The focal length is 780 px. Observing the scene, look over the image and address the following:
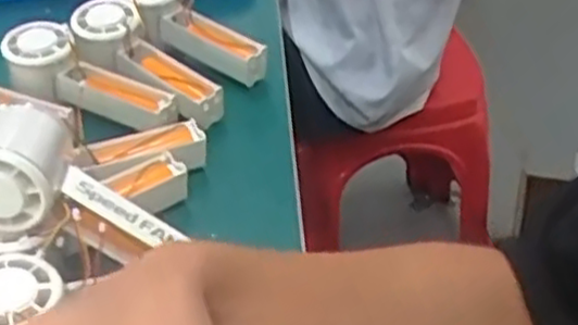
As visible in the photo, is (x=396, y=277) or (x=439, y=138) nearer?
(x=396, y=277)

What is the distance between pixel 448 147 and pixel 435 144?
26mm

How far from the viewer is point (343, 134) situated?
3.482 feet

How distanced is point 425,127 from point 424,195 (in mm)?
509

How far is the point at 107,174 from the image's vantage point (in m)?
0.519

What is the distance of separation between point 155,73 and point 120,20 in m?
0.053

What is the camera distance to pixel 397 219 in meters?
1.593

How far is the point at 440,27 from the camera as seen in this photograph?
97.8cm

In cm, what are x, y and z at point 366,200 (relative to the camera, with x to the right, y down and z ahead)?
(15.0, 7.3, 154.3)

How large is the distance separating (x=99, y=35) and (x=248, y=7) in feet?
0.592

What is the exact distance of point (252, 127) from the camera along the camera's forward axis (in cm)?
63.4

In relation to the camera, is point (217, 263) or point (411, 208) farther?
point (411, 208)

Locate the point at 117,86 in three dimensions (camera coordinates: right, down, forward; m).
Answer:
(-0.134, -0.060, 0.604)

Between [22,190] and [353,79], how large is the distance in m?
0.614

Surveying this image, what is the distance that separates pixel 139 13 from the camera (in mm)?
639

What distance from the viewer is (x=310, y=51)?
0.979m

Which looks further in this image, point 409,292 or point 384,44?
point 384,44

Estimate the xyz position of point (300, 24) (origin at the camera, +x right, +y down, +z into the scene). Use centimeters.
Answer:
(1.4, -17.5, 99.0)

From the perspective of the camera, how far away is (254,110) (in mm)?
652

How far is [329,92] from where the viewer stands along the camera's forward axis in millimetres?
1005

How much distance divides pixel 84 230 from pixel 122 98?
176 millimetres

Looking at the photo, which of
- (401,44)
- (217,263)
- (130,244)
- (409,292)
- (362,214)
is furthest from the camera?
(362,214)

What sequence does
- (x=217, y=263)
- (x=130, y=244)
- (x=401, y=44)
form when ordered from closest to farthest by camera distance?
(x=217, y=263)
(x=130, y=244)
(x=401, y=44)
